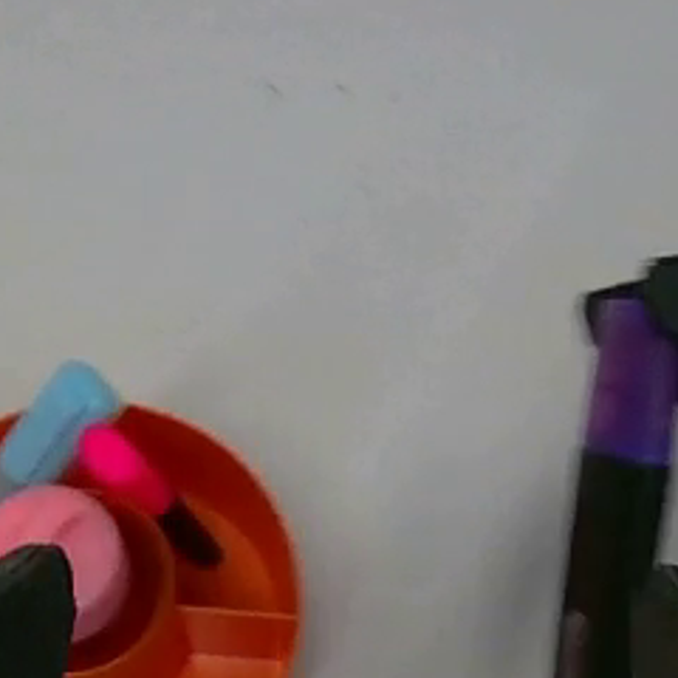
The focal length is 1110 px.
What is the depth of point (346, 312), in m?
0.537
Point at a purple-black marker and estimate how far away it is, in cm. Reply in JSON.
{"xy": [625, 461], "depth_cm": 22.4}
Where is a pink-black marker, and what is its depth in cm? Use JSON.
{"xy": [111, 459], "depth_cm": 35.4}
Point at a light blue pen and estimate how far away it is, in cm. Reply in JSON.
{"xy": [35, 453], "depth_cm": 36.4}
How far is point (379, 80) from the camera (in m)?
0.593
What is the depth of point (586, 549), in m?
0.232
